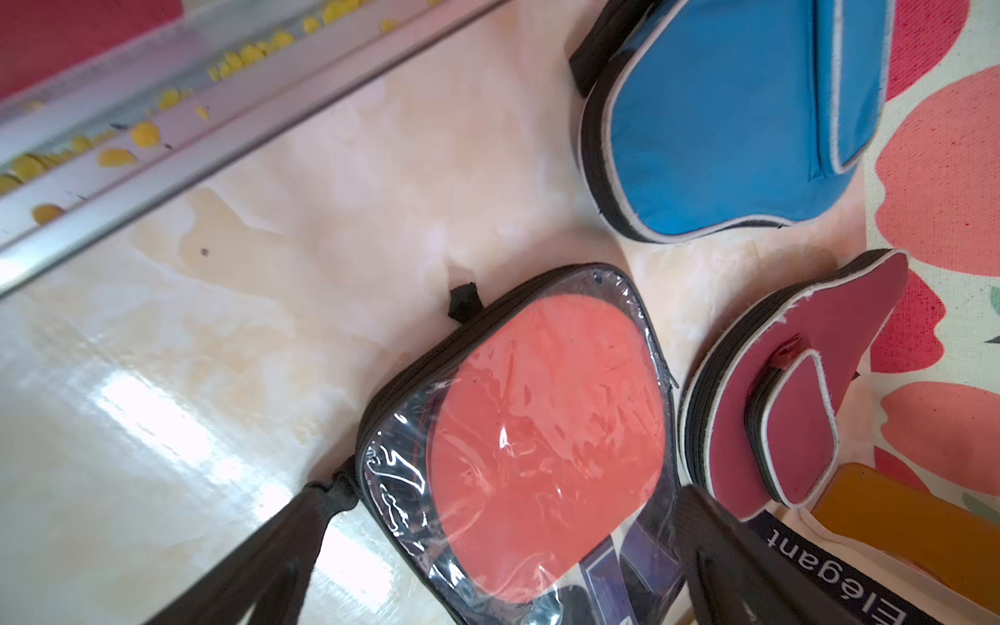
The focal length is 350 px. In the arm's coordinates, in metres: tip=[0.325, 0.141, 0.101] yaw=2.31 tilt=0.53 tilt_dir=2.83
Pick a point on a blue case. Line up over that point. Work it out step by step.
Blue case: at (737, 96)
Going straight down, the gripper lands at: (425, 399)
Gap right in the image ~ 0.174 m
Gap up in the image ~ 0.133 m
Image right, in the arm's axes = (cos(yaw), sin(yaw)) = (cos(2.31), sin(2.31)) = (-0.674, 0.739)
Image up, in the arm's axes = (-sin(yaw), cos(yaw)) = (-0.739, -0.674)
Move = gap right * image right + gap up * image up = 0.174 * (-0.674, 0.739) + 0.133 * (-0.739, -0.674) = (-0.216, 0.039) m
Target = tip + move = (0.325, 0.141) + (-0.216, 0.039) = (0.109, 0.180) m
Length of the move = sqrt((-0.216)**2 + 0.039**2) = 0.219 m
Lined up before the move (within 0.02 m)? 0.219 >= 0.02, so no
